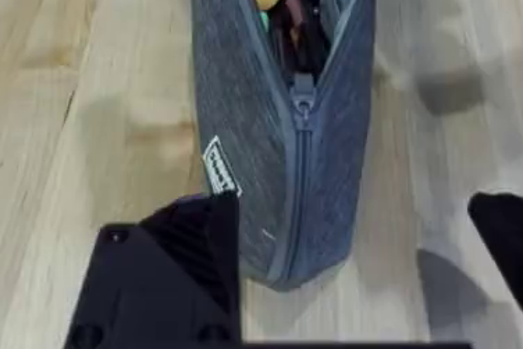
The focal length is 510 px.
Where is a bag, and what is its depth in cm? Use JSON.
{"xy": [283, 130], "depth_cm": 22.2}
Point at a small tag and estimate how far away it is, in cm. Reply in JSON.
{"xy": [219, 168], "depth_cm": 26.6}
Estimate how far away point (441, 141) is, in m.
0.318
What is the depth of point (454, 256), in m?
0.282
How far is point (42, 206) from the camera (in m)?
0.314
